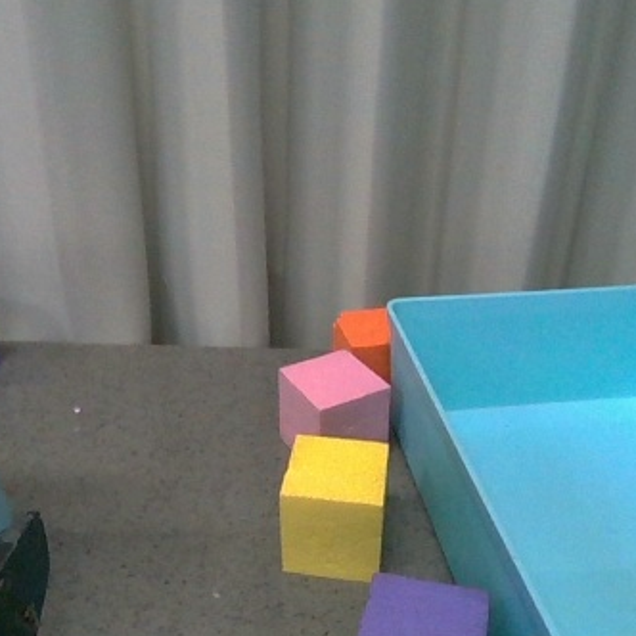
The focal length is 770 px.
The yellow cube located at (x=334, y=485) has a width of 5.8cm.
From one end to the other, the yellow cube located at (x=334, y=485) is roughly 8.3cm.
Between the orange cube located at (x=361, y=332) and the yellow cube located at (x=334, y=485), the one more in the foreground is the yellow cube.
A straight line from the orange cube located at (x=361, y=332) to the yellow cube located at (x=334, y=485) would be 20.1cm long.
